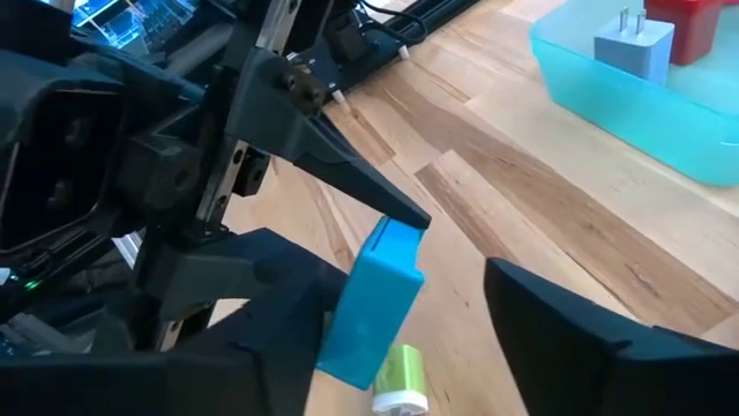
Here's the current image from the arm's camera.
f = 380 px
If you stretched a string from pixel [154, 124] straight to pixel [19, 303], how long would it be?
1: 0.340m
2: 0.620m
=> 2
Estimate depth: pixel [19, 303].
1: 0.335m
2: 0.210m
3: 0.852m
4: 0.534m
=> 4
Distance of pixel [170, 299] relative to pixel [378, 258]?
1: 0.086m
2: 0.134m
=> 1
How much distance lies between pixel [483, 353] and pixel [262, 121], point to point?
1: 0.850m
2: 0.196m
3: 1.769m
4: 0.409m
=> 2
